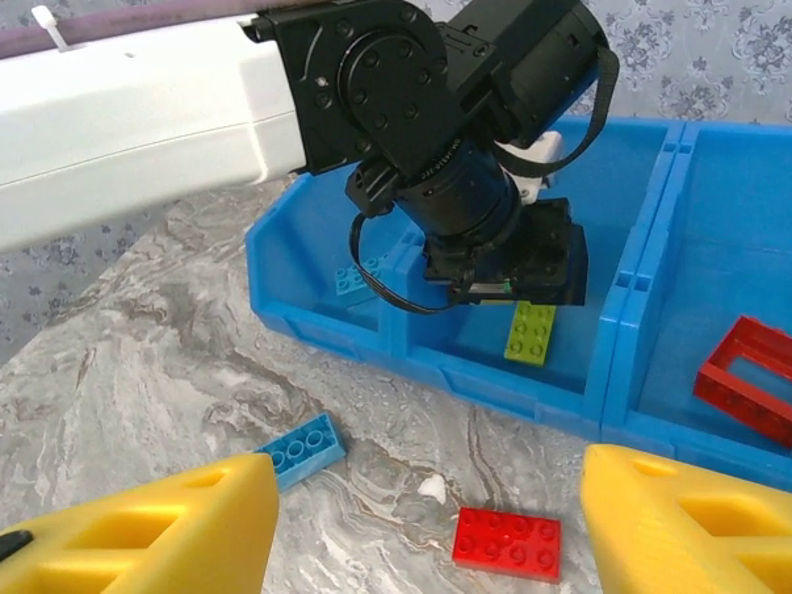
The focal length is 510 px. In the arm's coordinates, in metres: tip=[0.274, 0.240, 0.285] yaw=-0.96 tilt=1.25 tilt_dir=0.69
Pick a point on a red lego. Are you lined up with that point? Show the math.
Red lego: at (508, 542)
Going straight down, the gripper lands: below the picture
Error right in the picture: about -0.011 m
Error up in the picture: about 0.069 m
Picture right, in the arm's axes = (cos(yaw), sin(yaw)) = (cos(-0.96), sin(-0.96)) = (0.574, -0.819)
Picture up, in the arm's axes = (-sin(yaw), cos(yaw)) = (0.819, 0.574)
Move = error right * picture right + error up * picture up = -0.011 * (0.574, -0.819) + 0.069 * (0.819, 0.574) = (0.050, 0.049) m
Target = tip + move = (0.274, 0.240) + (0.050, 0.049) = (0.324, 0.289) m
Distance to move = sqrt(0.050^2 + 0.049^2) = 0.070 m
Lined up (within 0.02 m)? 0.070 >= 0.02, so no
